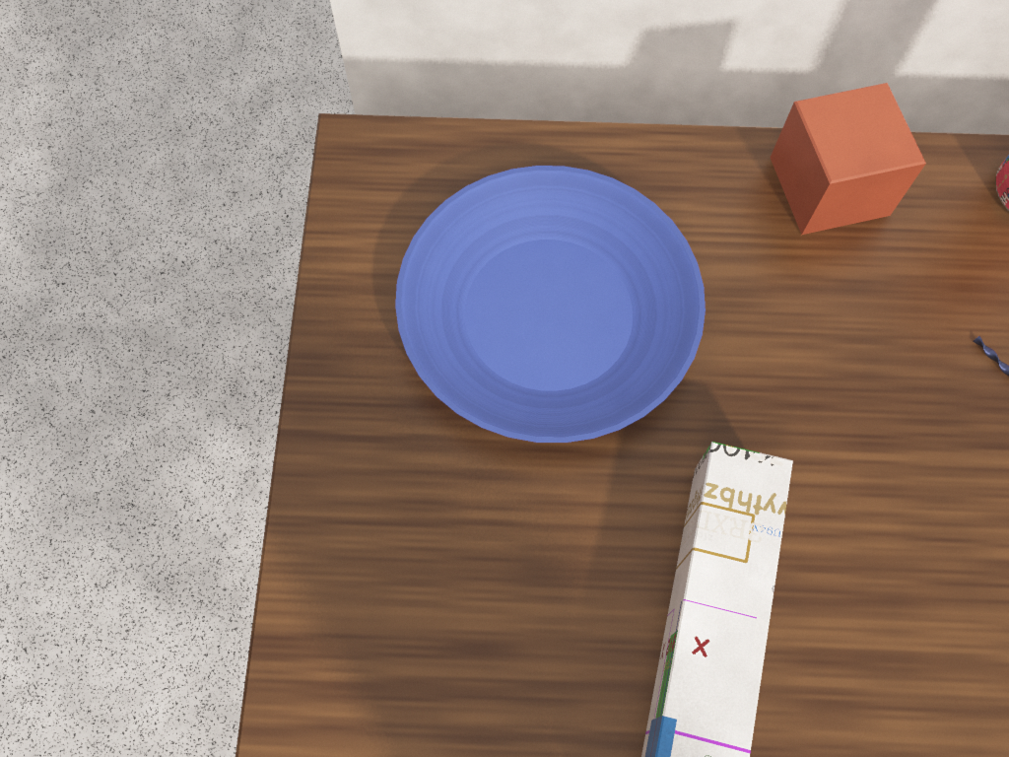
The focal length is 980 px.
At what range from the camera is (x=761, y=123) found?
770 mm

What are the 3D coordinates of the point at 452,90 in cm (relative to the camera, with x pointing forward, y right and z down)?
(74.6, -3.9, -21.9)

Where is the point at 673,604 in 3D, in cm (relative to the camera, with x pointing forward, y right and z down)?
(46.5, 8.0, 10.7)

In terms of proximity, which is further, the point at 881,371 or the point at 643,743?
the point at 881,371

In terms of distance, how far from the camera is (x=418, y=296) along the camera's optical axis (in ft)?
1.714

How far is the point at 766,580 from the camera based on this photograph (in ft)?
1.437

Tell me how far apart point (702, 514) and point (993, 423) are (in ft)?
0.602

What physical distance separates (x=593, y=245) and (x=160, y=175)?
1135mm

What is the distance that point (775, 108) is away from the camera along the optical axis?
0.753 m

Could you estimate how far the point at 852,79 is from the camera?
718 mm

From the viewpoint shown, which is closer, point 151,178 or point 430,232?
point 430,232

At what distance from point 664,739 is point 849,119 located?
33.1 cm

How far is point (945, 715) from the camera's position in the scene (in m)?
0.461

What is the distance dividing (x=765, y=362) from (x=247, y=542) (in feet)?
3.026

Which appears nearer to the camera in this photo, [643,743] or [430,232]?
[643,743]

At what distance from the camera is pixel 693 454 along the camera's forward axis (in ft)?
1.669

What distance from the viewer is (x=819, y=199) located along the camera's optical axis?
525mm
